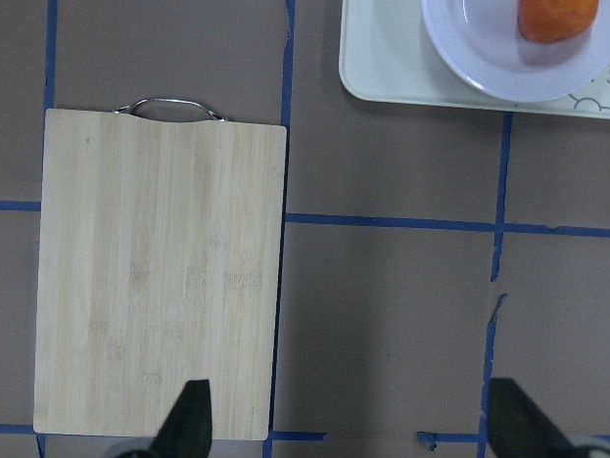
**Question:** please estimate depth for the spot at pixel (155, 221)
A rough figure will do.
**Answer:** It's about 47 centimetres away.

**Question:** What's the depth to the spot at pixel (572, 387)? A rough figure will do.
**Answer:** Depth: 51 centimetres.

**Question:** Tell me the distance from the viewpoint to the spot at pixel (477, 36). A rough figure will do.
**Answer:** About 48 centimetres from the camera.

**Question:** distance the spot at pixel (477, 36) and the spot at pixel (112, 303)
A rough figure will do.
**Answer:** 48 centimetres or so.

**Question:** Say the depth of the spot at pixel (397, 25). A rough figure will do.
**Answer:** Maybe 47 centimetres.

